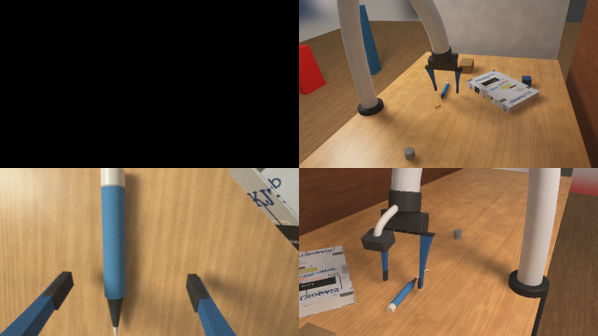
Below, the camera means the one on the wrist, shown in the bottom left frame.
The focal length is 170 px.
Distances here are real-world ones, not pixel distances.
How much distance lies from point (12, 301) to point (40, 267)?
0.134ft

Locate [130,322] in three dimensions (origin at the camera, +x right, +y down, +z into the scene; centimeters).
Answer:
(-1.6, 5.9, 14.2)

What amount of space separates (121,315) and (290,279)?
13.5cm

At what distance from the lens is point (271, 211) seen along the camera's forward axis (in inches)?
4.46

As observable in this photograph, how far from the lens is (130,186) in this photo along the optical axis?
0.12 m

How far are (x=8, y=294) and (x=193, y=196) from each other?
169 millimetres

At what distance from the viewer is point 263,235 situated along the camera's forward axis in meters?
0.12

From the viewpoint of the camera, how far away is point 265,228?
0.12 m

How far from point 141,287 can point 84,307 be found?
0.05 metres

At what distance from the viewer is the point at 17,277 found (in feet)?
0.44

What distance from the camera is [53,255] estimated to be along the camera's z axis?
0.13 metres

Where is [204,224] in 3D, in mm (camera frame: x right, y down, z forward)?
(41, -20, 124)

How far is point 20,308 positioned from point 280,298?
213 millimetres

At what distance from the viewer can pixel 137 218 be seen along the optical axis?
0.12 metres

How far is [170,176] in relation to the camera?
0.12 m

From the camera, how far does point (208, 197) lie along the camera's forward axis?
120mm

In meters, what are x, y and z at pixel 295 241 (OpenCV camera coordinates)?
(0.102, -0.008, 0.120)
